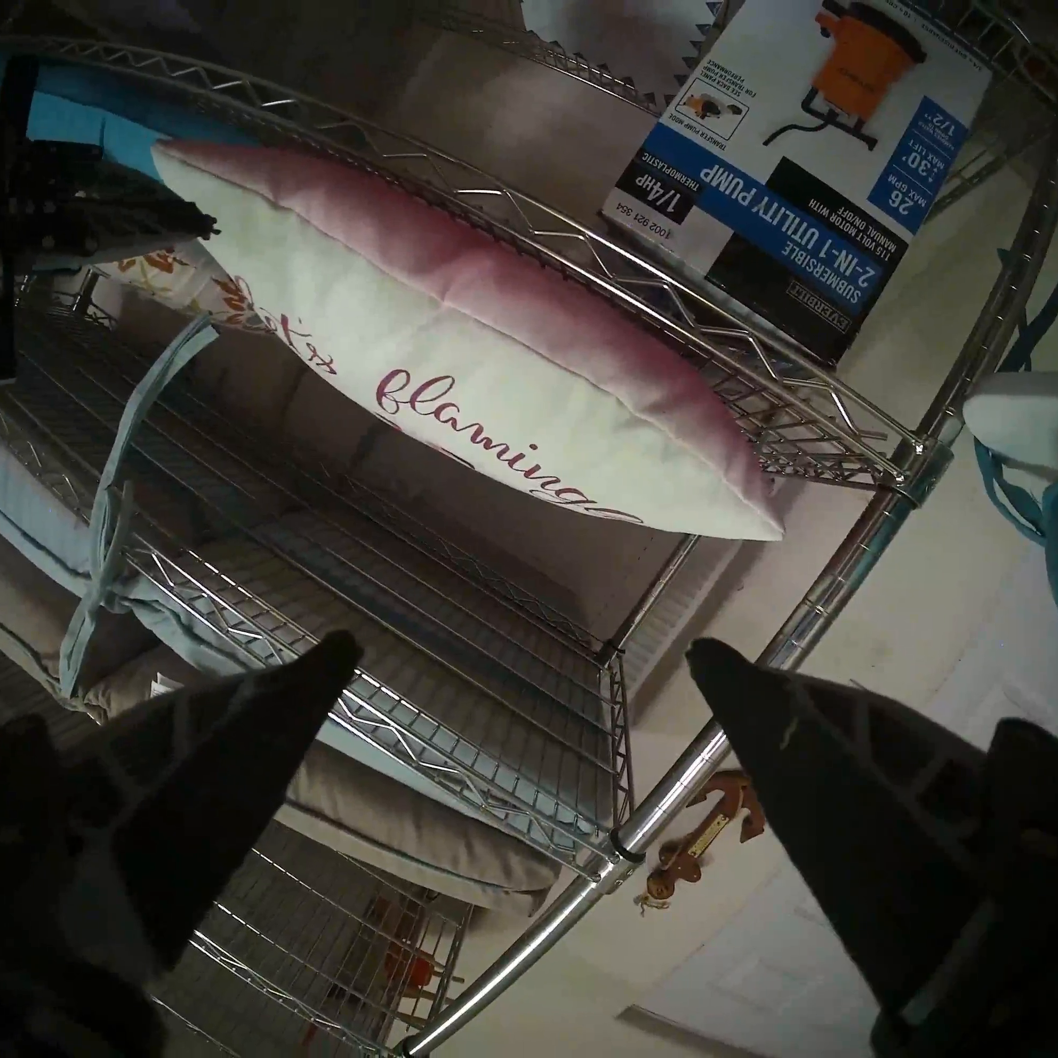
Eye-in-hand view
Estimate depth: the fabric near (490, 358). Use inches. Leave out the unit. 12.5
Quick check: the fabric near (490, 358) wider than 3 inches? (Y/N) Y.
